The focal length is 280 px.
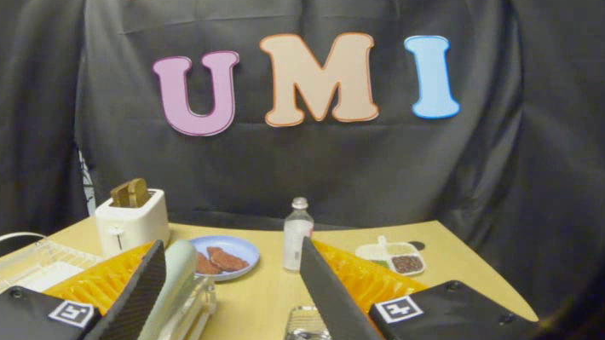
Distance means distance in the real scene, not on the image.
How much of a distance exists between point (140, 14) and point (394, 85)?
0.933m

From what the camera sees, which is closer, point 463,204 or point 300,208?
point 300,208

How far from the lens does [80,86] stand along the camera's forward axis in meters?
0.741

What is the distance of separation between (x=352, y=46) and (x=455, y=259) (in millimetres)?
752

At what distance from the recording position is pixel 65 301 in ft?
0.185

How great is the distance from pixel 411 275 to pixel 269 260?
0.328 metres

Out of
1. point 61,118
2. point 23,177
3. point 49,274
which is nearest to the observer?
point 49,274

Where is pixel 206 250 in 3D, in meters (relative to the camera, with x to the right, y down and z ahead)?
(-0.222, 0.234, 0.631)

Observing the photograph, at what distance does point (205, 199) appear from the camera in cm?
94.4

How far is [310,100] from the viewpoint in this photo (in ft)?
2.723

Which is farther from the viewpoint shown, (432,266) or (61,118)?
(61,118)

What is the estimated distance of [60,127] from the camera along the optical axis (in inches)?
26.93

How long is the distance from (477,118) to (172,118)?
1.024m

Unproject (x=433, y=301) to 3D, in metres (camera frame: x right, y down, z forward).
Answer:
(0.048, 0.053, 0.078)

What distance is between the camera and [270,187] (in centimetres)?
91.5

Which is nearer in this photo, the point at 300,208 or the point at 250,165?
the point at 300,208

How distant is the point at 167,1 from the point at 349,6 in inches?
25.19

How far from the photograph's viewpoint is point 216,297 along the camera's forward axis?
0.465m

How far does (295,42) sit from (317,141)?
14.36 inches

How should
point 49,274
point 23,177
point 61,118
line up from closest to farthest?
point 49,274
point 23,177
point 61,118

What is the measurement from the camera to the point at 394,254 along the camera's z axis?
0.618 meters

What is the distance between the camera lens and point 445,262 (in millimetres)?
580

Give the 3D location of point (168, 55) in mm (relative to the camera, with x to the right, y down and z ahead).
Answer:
(-445, -443, 792)
